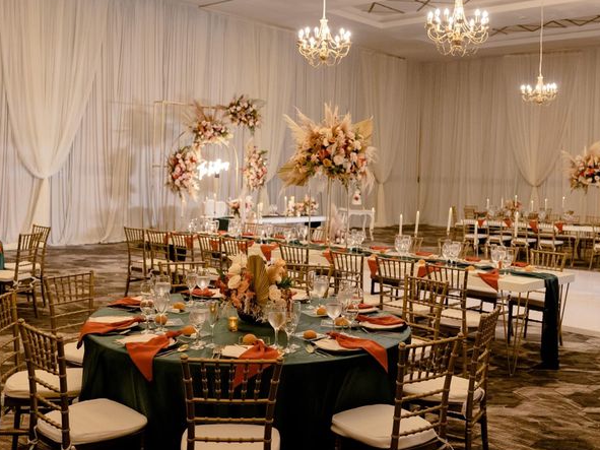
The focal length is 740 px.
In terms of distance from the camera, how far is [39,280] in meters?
7.76

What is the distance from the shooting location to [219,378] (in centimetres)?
297

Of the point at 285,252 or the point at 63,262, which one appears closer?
the point at 285,252

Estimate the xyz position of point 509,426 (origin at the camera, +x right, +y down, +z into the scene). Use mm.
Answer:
(1349, 1296, 4713)

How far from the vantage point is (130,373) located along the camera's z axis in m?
3.39

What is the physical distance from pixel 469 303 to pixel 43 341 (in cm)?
651

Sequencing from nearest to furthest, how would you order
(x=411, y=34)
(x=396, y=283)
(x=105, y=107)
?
(x=396, y=283), (x=105, y=107), (x=411, y=34)

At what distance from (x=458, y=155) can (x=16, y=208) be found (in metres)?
12.1

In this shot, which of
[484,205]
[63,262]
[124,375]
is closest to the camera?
[124,375]

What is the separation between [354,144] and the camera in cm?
628

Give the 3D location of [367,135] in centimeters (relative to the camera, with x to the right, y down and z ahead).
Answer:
(58, -77, 638)

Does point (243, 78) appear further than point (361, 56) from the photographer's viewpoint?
No

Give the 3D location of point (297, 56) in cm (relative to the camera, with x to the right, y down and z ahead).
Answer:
(-4, -387, 1698)

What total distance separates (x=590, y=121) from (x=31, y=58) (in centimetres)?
1248

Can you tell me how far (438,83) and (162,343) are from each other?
719 inches

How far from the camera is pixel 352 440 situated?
3.57 meters

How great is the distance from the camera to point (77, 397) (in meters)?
3.76

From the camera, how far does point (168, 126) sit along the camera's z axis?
47.4ft

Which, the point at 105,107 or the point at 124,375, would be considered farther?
the point at 105,107

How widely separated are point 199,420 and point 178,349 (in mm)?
641

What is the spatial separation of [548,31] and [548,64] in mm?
2128

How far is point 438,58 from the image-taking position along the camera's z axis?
780 inches

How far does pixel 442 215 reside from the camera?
68.2 feet
